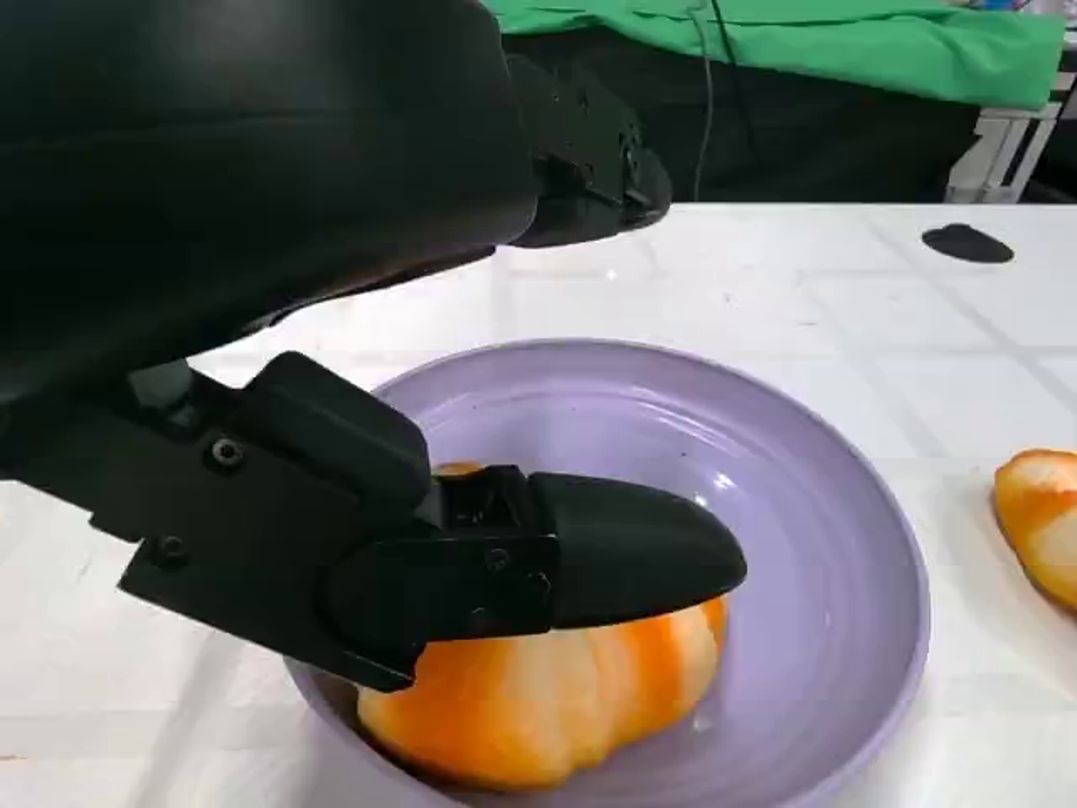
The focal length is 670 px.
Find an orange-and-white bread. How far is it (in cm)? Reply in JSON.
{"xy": [556, 699], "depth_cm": 14.7}
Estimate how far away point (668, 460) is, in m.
0.26
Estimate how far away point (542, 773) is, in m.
0.15
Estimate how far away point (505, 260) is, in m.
0.42
